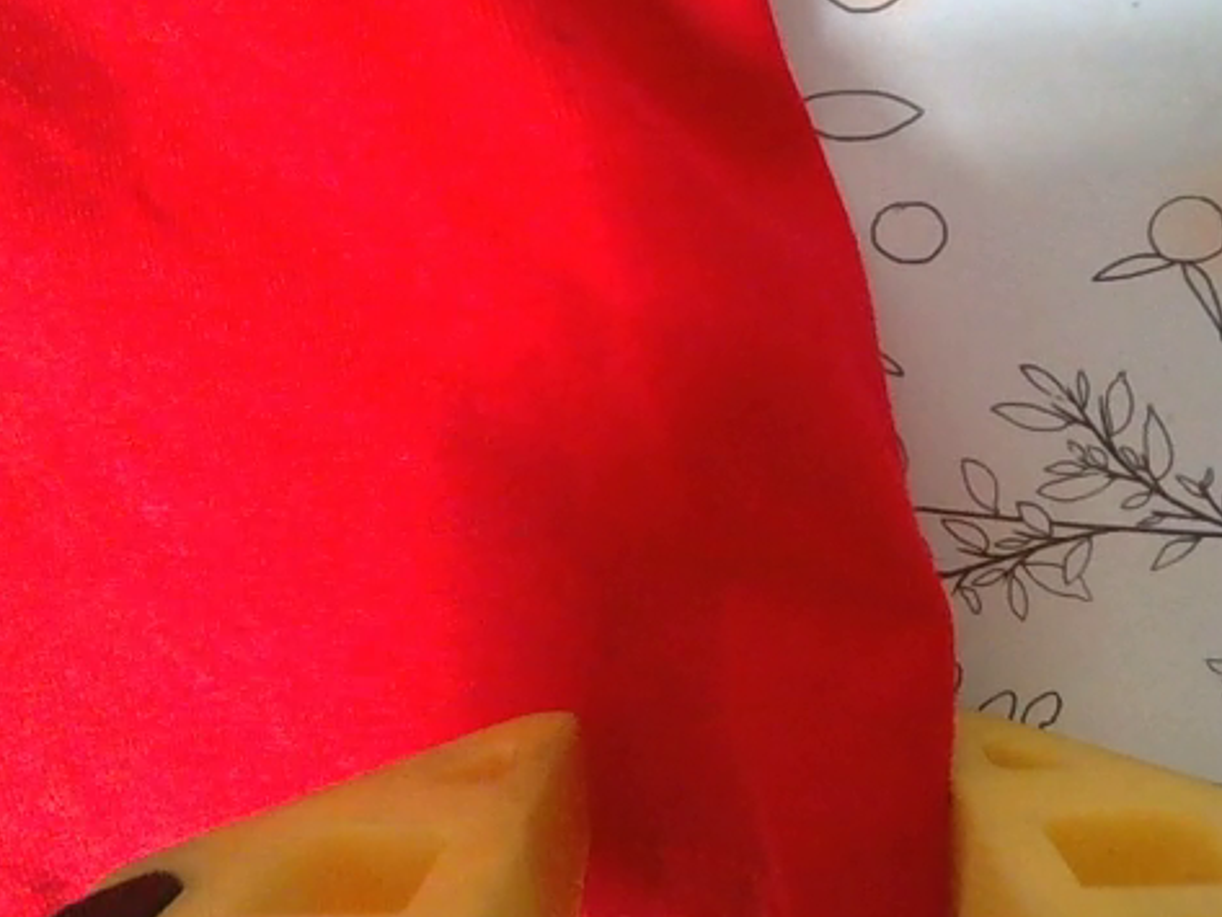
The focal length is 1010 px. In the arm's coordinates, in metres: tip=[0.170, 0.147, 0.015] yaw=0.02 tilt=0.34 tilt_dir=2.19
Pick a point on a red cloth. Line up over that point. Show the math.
Red cloth: pixel (391, 373)
Where the gripper would land: (746, 755)
Error right in the picture ≈ -0.032 m
Error up in the picture ≈ 0.036 m
Picture right, in the arm's axes = (cos(yaw), sin(yaw)) = (cos(0.02), sin(0.02)) = (1.000, 0.020)
Picture up, in the arm's axes = (-sin(yaw), cos(yaw)) = (-0.020, 1.000)
Move = error right × picture right + error up × picture up = -0.032 × (1.000, 0.020) + 0.036 × (-0.020, 1.000) = (-0.033, 0.035) m
New position = tip + move = (0.170, 0.147) + (-0.033, 0.035) = (0.137, 0.182) m
Distance to move = √((-0.033)² + 0.035²) = 0.048 m
Lined up to begin with (within 0.02 m)? 0.048 ≥ 0.02, so no
